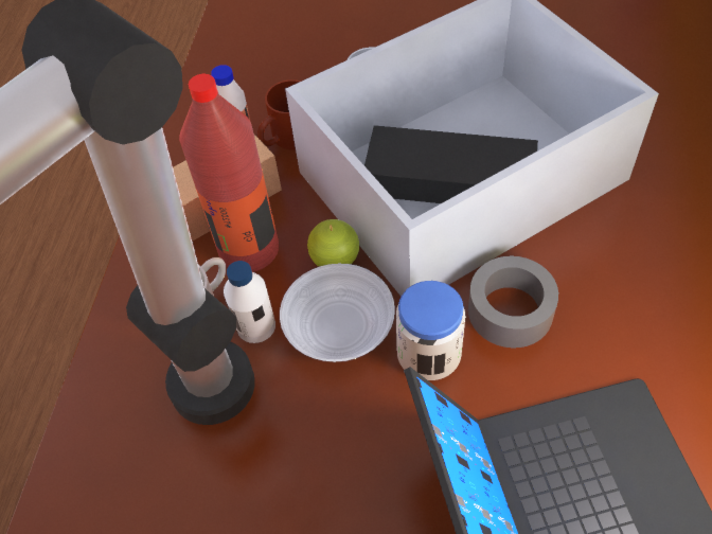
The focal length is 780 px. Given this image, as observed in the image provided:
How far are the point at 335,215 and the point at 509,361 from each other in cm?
33.9

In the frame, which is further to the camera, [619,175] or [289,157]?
[289,157]

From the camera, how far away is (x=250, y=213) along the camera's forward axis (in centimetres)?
101.1

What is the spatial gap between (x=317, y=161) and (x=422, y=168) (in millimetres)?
153

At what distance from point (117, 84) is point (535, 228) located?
692 mm

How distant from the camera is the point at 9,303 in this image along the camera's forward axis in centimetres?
217.8

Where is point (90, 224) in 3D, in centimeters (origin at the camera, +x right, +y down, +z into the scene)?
(-78.9, -12.8, 232.7)

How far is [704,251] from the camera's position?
1081 mm

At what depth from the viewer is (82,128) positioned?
1.907 feet

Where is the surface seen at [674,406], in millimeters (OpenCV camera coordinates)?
(391, 171, 952)

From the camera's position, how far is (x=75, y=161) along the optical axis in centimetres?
248.0

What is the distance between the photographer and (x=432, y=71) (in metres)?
1.200

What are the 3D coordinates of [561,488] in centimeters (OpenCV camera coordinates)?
(23.5, 25.4, 88.9)

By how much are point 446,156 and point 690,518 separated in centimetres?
57.4

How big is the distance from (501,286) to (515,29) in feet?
1.406

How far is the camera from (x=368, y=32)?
4.583 ft

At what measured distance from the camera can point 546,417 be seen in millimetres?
940

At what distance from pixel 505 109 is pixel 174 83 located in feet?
2.523

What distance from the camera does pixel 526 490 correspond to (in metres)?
0.890
